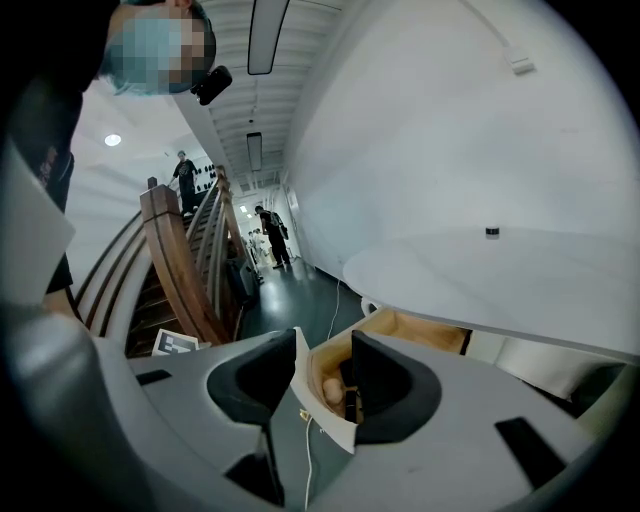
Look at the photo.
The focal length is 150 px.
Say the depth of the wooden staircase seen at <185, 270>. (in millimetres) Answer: about 592 millimetres
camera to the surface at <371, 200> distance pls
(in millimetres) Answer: about 1027 millimetres
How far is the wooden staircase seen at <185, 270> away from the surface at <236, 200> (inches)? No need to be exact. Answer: about 162 inches
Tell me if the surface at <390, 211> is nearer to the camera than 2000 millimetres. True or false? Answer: true
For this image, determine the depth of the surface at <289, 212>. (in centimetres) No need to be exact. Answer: about 369 centimetres
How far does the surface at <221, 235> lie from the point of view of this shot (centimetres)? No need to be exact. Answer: about 178 centimetres
